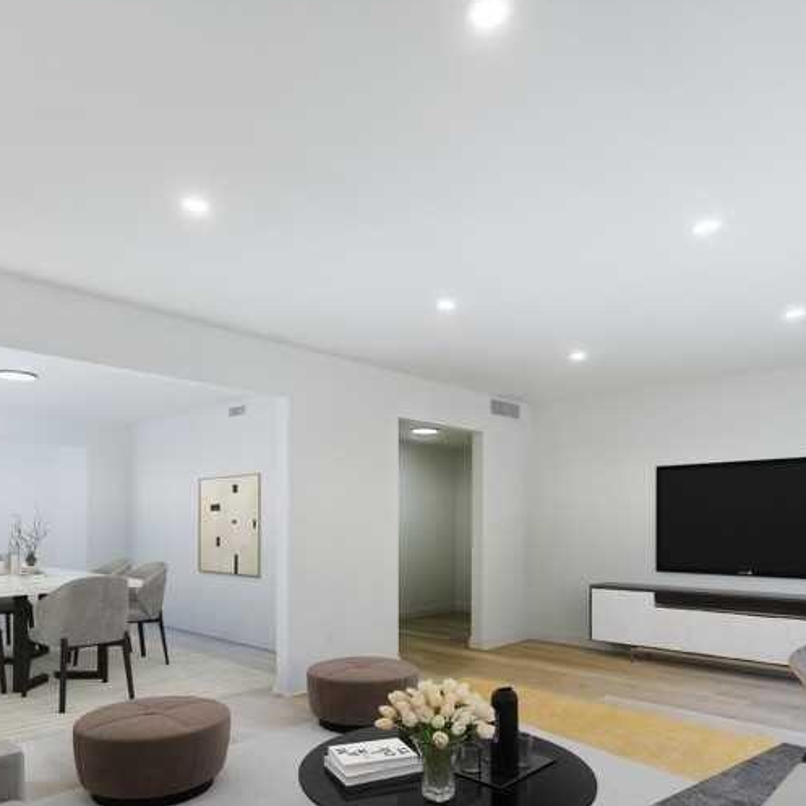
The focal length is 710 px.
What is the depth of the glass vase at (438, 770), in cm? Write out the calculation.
Edges: (437, 744), (437, 804)
Physical span ≈ 21.7 cm
Span in pixels = 804 - 744 = 60 px
Depth = focal length * physical span / span in pixels = 710 * 21.7 / 60 = 256.8 cm
